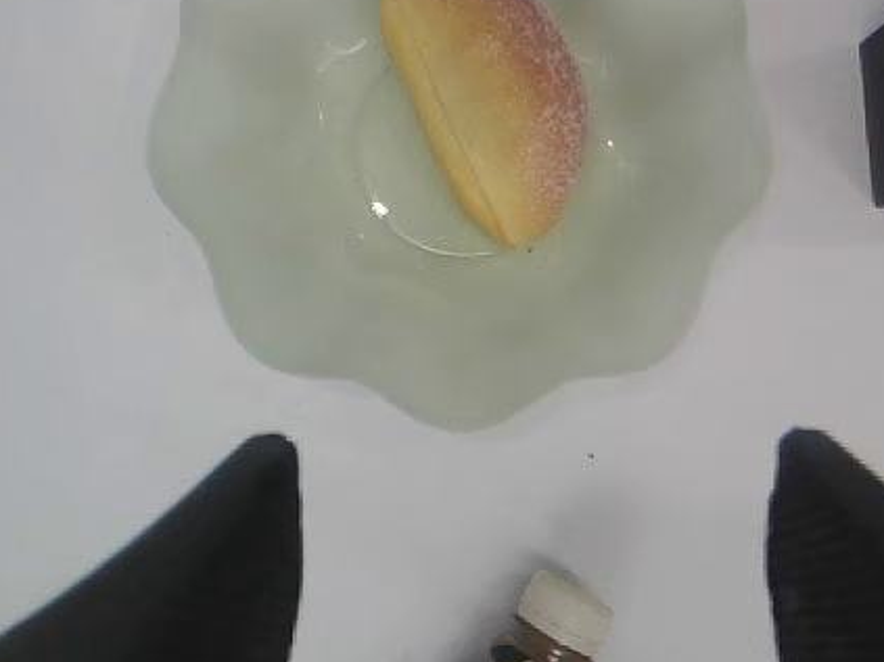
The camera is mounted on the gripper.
Operator: The bread at x=487, y=69: left or right of the hand?
Robot: left
Operator: Does aligning the hand with the plate at x=293, y=163 involve moving right? Return a boolean.
Robot: False
Operator: How much more must the gripper move forward for its fingers to be level with the plate at x=293, y=163, in mm? Just the number.
Robot: 282
Operator: In the direction the gripper is pointing, how far off is the bread at x=487, y=69, in mm? Just the number.
Robot: 255
